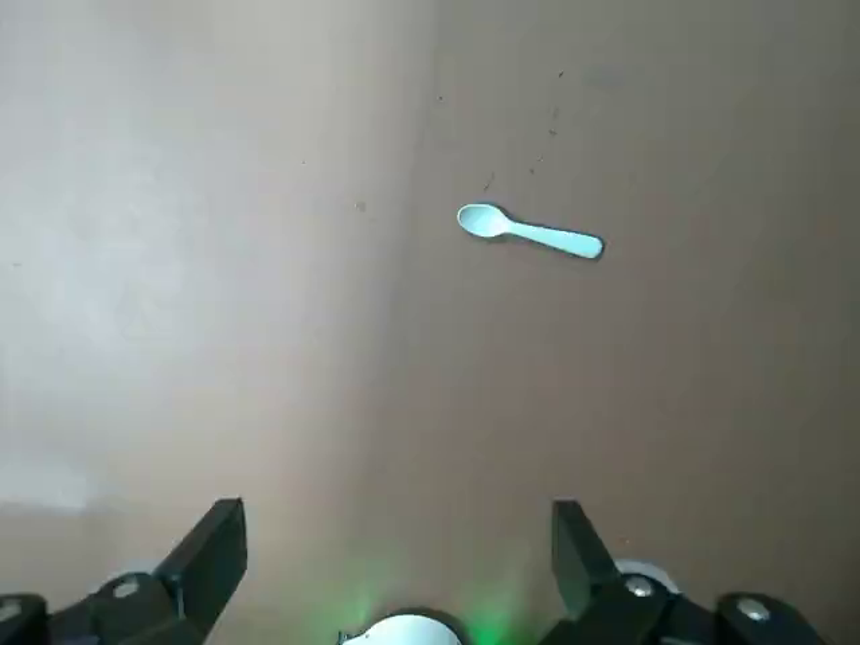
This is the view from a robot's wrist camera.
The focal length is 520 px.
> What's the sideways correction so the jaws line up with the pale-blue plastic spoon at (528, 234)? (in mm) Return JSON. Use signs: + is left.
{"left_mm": -110}
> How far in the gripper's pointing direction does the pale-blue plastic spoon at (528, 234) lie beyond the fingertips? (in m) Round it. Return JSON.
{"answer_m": 0.42}
